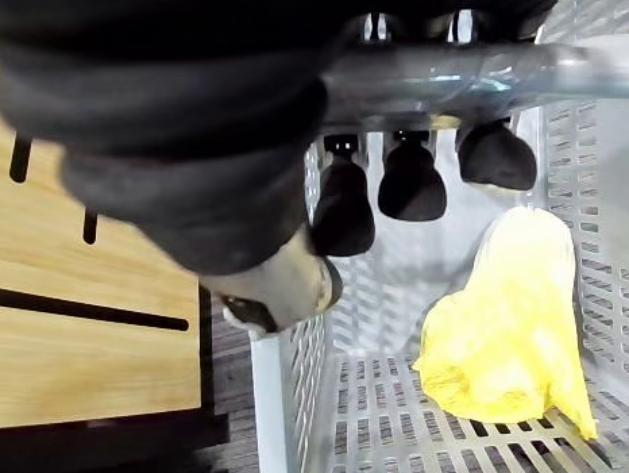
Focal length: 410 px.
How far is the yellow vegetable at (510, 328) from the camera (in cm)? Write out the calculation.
Actual size ~ 9.7 cm
Edge pixels: (423, 339), (573, 321)
Size in the image = sqrt((573 - 423)**2 + (339 - 321)**2) = 151 px
Depth = focal length * actual size / size in the image = 410 * 9.7 / 151 = 26.3 cm
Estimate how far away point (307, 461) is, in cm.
21.6
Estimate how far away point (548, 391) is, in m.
0.25
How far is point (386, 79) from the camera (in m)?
0.08
